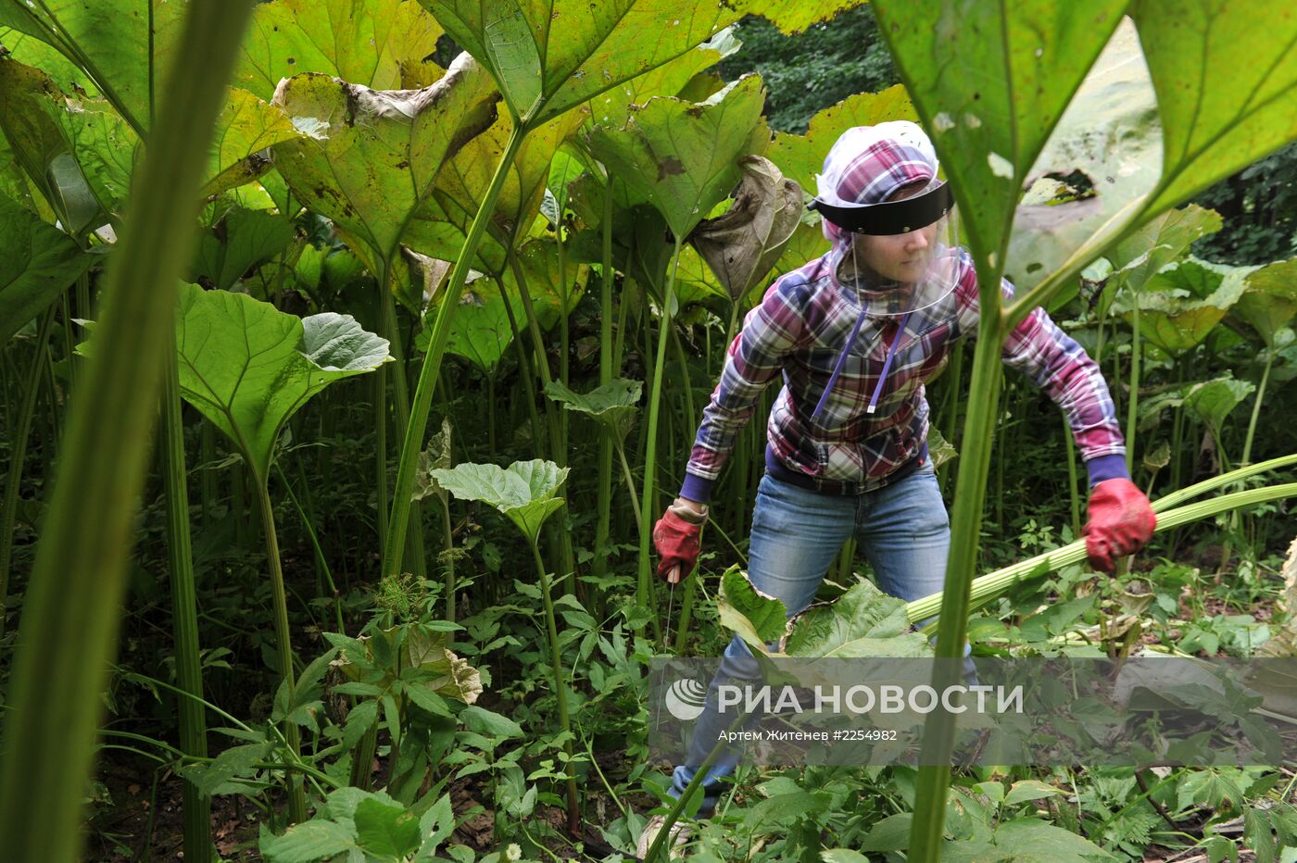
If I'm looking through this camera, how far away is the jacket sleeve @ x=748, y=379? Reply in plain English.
Maybe 2.50 metres.
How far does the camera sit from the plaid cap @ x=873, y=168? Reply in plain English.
2.21 metres.
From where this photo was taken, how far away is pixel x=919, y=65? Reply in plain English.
The depth is 1.07 metres.
